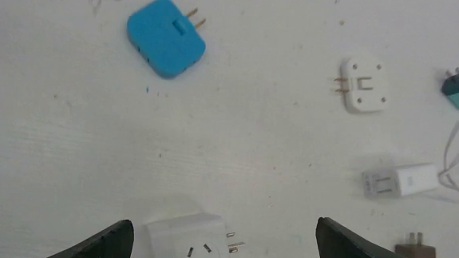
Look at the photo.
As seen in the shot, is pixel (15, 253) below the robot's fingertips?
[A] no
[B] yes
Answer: [B]
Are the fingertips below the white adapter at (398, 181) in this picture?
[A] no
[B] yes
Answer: [B]
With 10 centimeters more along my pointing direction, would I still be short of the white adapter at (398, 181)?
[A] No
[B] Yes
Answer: [B]
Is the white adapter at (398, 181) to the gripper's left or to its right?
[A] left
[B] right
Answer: [B]
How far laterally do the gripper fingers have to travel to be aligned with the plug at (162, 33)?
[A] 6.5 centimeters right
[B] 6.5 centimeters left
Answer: [B]
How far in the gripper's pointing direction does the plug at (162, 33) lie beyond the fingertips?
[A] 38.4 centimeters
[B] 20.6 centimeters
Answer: [B]
